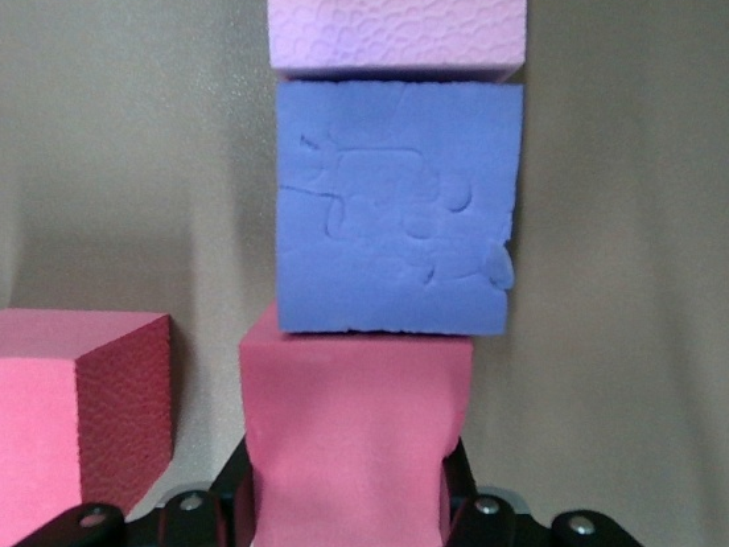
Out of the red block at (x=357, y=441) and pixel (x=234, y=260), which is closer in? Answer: The red block at (x=357, y=441)
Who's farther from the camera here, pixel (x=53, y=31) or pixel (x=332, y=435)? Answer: Pixel (x=53, y=31)
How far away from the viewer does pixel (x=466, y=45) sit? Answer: 118 mm
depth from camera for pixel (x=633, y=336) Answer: 187 mm
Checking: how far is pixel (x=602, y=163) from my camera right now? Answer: 179 mm
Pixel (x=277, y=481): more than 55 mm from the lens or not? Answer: Yes
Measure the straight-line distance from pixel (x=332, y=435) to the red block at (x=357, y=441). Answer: 7 mm
